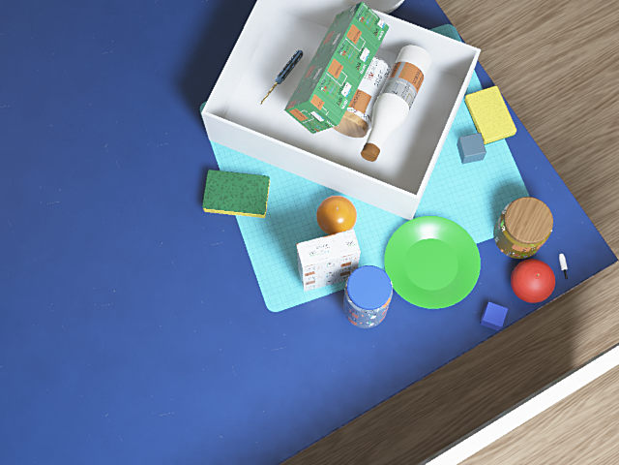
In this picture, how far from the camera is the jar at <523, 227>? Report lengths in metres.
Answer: 1.59 m
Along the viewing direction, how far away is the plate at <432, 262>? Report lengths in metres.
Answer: 1.67 m
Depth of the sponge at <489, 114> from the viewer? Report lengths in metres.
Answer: 1.73 m
